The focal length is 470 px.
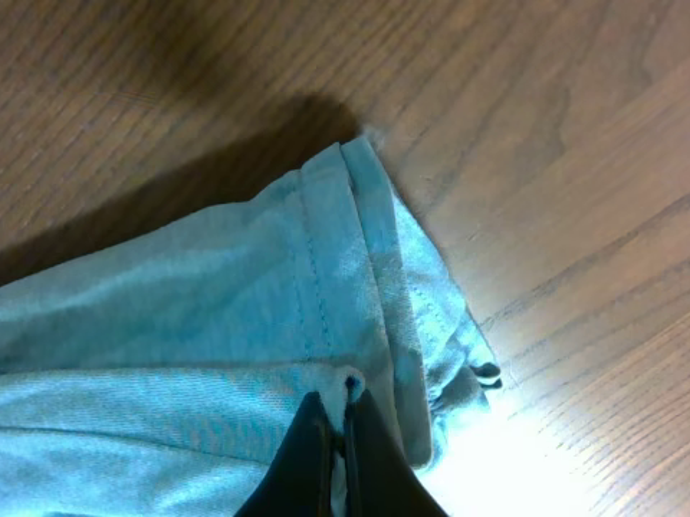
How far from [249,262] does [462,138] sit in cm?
8.4

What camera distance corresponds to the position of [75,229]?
6.01 inches

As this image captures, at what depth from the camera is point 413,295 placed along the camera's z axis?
0.17 m

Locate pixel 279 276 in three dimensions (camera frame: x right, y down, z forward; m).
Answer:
(-0.023, 0.006, 0.160)

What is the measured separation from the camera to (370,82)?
0.489ft

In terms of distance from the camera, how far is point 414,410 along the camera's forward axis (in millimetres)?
170

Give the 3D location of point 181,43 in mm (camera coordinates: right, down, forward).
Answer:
(-49, -64, 138)

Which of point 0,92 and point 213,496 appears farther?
point 213,496

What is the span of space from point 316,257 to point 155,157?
0.06m

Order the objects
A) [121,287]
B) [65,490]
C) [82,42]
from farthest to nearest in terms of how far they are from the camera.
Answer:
[65,490], [121,287], [82,42]

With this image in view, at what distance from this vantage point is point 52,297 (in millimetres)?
156

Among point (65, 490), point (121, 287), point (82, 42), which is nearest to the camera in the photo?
point (82, 42)

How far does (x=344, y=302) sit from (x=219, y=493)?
98 millimetres

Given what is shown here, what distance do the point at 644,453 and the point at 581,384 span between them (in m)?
0.06

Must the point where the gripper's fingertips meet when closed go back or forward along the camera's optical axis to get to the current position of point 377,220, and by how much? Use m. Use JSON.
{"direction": "forward", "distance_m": 0.060}

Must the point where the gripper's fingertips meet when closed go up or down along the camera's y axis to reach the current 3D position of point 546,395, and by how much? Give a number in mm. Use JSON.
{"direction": "down", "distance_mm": 26}

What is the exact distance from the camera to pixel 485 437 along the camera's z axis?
0.689 feet

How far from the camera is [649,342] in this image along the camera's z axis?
0.669ft

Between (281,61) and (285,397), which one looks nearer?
(281,61)

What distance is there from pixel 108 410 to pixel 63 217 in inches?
2.87

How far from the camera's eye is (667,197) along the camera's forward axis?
7.06 inches

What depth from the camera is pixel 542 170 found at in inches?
6.62

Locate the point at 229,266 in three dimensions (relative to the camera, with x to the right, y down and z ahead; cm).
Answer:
(-4.0, 0.3, 15.9)

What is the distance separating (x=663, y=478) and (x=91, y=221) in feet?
0.94

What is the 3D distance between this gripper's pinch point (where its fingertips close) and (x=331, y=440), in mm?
21

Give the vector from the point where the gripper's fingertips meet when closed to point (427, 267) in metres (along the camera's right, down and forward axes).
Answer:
(0.032, -0.031, 0.077)

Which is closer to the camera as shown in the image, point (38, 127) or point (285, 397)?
point (38, 127)
